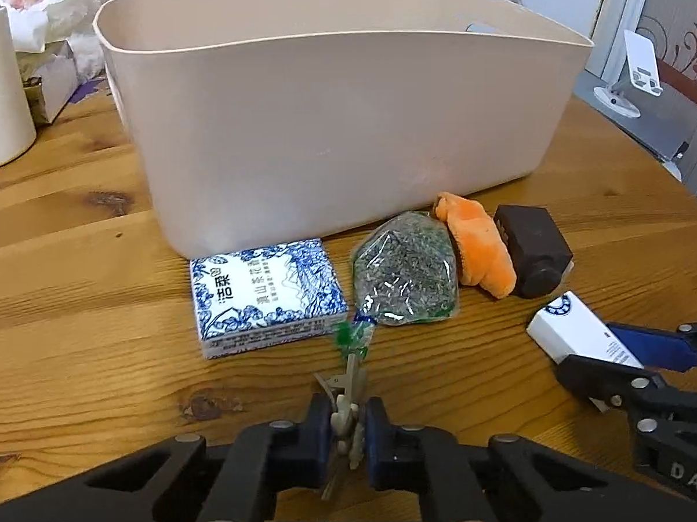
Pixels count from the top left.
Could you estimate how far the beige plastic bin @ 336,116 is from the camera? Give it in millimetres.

166 millimetres

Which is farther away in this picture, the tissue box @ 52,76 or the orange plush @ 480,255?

the tissue box

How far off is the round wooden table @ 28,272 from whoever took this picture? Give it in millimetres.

204 millimetres

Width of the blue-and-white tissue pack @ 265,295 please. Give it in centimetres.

6.3 centimetres

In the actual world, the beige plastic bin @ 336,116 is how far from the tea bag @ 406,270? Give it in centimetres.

7.5 centimetres

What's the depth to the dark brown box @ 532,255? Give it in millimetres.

201 millimetres

